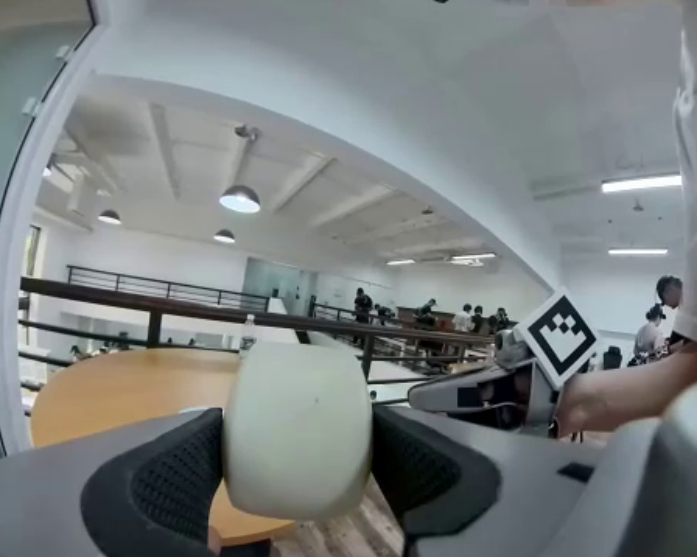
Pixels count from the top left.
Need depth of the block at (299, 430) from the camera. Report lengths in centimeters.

6.7 cm.

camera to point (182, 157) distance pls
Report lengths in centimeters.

372.5 cm.

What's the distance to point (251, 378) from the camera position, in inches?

2.9 in.

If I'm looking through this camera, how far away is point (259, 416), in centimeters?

6.6 cm.

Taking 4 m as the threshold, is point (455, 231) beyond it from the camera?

Yes.

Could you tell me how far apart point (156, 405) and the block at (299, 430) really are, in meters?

0.675 m.

